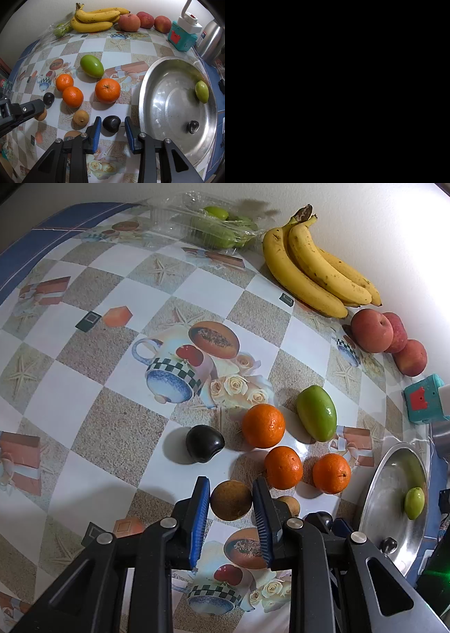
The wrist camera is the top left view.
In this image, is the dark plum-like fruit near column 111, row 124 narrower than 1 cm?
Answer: No
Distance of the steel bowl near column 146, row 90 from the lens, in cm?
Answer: 11.8 cm
